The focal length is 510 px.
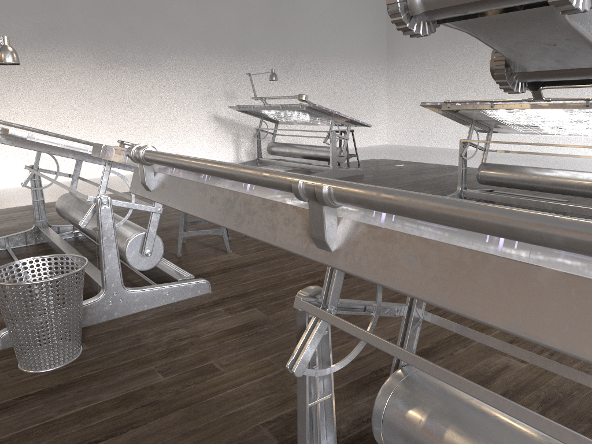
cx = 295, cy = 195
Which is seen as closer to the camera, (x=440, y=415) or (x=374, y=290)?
(x=440, y=415)

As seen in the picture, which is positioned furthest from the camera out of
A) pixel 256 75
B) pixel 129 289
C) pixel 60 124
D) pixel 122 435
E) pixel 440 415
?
pixel 256 75

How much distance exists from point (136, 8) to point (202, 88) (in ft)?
4.76

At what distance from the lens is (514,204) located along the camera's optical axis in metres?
4.47

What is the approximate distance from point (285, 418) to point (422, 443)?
0.67 m

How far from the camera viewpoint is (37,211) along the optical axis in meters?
3.74

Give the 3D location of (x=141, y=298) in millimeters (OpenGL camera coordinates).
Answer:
(-742, -496, -2458)

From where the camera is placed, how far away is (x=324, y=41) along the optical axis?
921 centimetres

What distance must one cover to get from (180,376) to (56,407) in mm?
412

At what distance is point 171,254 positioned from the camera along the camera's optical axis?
11.1 feet

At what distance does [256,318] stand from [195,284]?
45 centimetres

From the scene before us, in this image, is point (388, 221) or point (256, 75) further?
point (256, 75)

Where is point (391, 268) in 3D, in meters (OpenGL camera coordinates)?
(0.06, -0.05, -0.35)

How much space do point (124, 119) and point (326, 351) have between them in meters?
6.80

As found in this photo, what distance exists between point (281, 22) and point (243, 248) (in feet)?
20.0

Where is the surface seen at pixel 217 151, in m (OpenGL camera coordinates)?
(-1.27, 0.71, -8.22)

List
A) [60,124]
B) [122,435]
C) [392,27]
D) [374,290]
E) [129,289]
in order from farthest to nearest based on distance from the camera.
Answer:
[392,27], [60,124], [374,290], [129,289], [122,435]

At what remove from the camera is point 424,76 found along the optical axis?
9.48 metres

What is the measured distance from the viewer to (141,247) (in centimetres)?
252

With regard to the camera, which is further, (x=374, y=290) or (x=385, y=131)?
(x=385, y=131)

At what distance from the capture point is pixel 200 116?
314 inches

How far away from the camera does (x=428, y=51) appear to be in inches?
367

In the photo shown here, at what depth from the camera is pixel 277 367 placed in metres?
1.90
